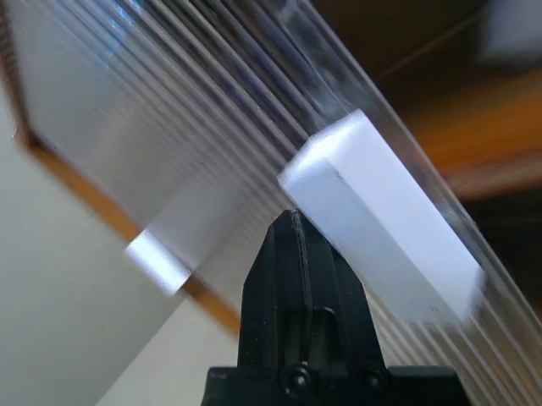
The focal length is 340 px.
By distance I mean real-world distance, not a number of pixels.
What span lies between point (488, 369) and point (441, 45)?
0.125 meters

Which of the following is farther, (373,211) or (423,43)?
(423,43)

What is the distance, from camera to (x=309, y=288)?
7.6cm

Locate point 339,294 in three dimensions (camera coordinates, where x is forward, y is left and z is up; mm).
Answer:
(76, -16, -21)

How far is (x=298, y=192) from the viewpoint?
8.5 centimetres

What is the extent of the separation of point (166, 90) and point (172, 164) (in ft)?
0.159

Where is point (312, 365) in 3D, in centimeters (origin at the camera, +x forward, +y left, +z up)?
(6.4, -0.9, -3.1)

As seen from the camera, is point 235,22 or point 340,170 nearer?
point 340,170

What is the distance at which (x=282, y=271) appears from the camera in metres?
0.078

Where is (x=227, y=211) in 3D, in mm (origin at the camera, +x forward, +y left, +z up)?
(187, 22, -5)

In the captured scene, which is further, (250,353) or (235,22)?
(235,22)

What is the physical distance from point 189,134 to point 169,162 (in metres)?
0.033

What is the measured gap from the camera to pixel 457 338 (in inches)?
5.07

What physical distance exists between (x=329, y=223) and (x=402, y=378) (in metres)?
0.039

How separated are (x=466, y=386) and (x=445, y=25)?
0.458 ft

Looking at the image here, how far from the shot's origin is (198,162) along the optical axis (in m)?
0.172

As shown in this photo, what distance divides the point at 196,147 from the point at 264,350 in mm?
118

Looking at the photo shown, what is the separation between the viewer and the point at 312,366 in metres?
0.065

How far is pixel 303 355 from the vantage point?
0.072 metres

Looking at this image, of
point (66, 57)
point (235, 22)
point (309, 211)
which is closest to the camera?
point (309, 211)

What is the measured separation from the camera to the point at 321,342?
72mm

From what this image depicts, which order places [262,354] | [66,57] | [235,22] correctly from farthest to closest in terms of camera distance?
[66,57]
[235,22]
[262,354]

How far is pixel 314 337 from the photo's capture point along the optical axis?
73mm
